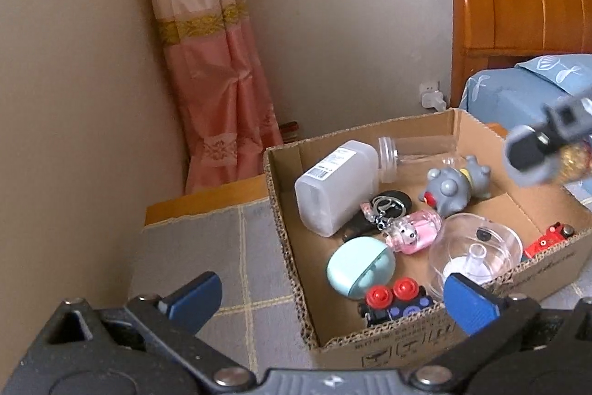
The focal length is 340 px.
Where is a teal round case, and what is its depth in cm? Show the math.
Position in the image: (360, 267)
Edges: (331, 286), (389, 247)
Apparent size = sqrt((389 - 331)^2 + (286 - 247)^2) = 70 px
Actual size ≈ 5.8 cm
Distance from the camera = focal length * actual size / apparent size = 340 * 5.8 / 70 = 28.2 cm
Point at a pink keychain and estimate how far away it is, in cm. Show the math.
Position in the image: (413, 235)
Edges: (386, 243), (441, 221)
Apparent size = sqrt((441 - 386)^2 + (243 - 221)^2) = 59 px
Actual size ≈ 5.3 cm
Distance from the camera = focal length * actual size / apparent size = 340 * 5.3 / 59 = 30.5 cm
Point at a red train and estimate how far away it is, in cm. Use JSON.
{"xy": [548, 237], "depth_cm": 24.0}
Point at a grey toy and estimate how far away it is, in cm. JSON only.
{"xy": [454, 187], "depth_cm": 31.9}
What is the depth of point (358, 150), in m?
0.335
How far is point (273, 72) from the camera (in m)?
1.108
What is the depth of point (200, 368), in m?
0.062
